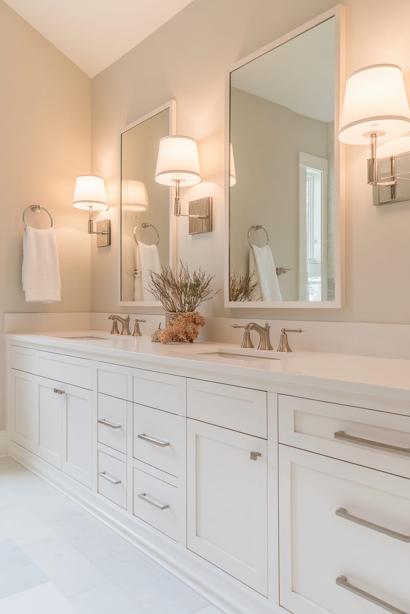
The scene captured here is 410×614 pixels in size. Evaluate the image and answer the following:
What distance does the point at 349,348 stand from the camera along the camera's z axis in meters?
1.66

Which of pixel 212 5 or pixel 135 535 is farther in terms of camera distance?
pixel 212 5

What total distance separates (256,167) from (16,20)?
1983 millimetres

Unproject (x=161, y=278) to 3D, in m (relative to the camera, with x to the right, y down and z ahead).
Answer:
(-0.22, -0.14, 2.31)

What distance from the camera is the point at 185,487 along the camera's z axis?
4.90 feet

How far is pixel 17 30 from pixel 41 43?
157 millimetres

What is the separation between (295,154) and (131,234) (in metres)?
1.26

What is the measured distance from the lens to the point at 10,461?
2691mm

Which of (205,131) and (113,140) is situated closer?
(205,131)

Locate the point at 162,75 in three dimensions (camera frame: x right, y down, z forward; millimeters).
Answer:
(-236, -1288, 2578)

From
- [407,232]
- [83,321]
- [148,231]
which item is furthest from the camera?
[83,321]

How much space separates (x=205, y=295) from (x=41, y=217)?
1.38 m

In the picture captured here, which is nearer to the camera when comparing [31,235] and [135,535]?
[135,535]

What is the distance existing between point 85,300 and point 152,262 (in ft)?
2.67

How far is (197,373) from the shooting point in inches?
57.5

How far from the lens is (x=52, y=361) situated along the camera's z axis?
7.60 ft

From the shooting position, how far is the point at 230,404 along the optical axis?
1354 mm

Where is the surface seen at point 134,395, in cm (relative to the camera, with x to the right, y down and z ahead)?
(-27, 34, 176)

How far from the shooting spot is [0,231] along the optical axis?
2.77 m

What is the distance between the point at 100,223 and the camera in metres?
3.08

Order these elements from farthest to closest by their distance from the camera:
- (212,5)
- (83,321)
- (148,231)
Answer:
1. (83,321)
2. (148,231)
3. (212,5)

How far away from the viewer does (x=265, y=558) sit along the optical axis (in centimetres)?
123

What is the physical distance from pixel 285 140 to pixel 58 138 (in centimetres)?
180
